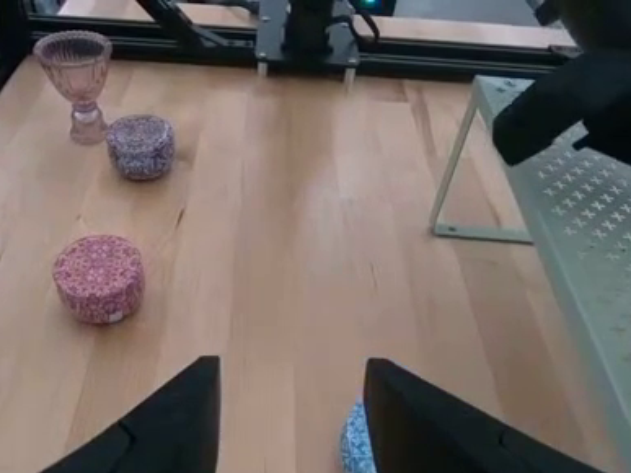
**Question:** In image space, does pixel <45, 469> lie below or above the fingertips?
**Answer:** Below

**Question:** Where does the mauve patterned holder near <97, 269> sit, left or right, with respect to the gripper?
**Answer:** Left

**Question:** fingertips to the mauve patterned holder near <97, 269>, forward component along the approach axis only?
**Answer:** 254 mm

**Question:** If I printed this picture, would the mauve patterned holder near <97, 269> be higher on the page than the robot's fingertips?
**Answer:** Yes

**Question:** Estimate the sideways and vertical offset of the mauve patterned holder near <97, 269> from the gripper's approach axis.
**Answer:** Left by 117 mm and down by 60 mm

